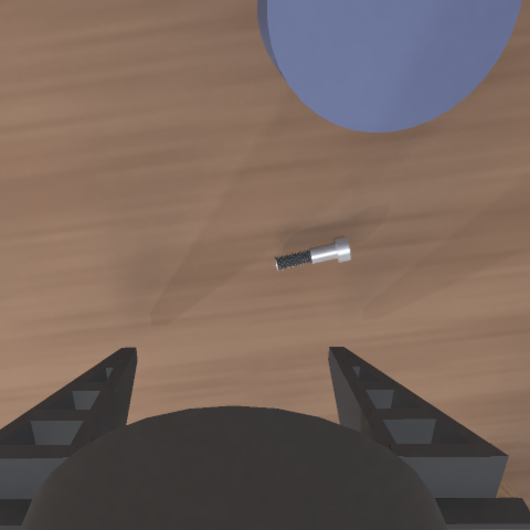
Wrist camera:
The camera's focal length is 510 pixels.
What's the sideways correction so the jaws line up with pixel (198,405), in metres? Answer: 0.010m to the left
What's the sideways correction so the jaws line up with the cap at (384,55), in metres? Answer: 0.024m to the right
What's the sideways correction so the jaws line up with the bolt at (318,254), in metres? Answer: 0.020m to the right
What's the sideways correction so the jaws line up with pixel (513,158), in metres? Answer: 0.064m to the right
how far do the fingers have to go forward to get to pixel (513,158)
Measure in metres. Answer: Approx. 0.005m
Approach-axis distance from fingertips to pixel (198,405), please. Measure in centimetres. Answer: Approx. 0.6cm
